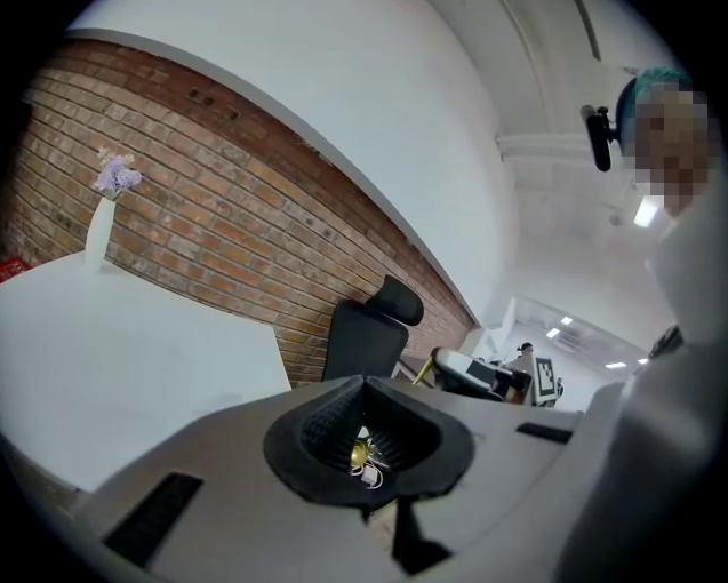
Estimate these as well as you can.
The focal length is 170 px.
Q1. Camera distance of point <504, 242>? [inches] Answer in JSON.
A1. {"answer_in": 69.6}

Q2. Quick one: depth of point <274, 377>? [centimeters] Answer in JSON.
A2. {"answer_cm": 42.0}

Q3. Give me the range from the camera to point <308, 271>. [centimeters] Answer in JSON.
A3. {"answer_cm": 70.4}

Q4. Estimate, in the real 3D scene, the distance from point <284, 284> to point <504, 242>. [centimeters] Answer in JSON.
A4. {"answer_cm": 242.3}

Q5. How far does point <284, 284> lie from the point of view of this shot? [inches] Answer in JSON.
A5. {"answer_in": 26.0}

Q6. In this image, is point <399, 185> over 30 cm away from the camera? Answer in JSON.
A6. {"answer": true}

